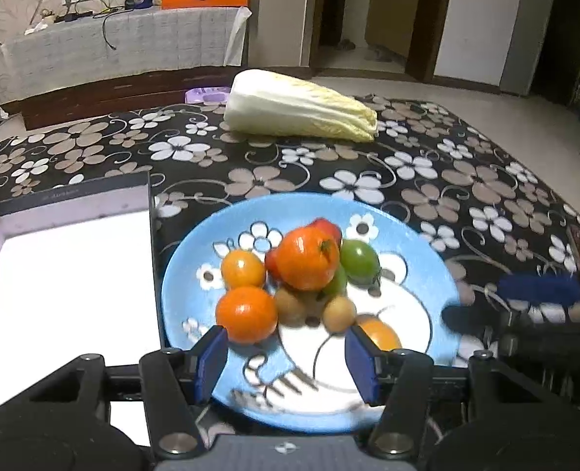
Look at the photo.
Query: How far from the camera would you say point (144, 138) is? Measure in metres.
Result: 0.463m
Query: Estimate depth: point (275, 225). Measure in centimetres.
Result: 31.4cm
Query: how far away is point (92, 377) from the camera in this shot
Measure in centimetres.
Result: 7.9cm
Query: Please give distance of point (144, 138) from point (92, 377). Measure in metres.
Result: 0.446m
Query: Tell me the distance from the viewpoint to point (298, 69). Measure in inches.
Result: 85.7in
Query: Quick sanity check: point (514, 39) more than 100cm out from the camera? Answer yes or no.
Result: yes
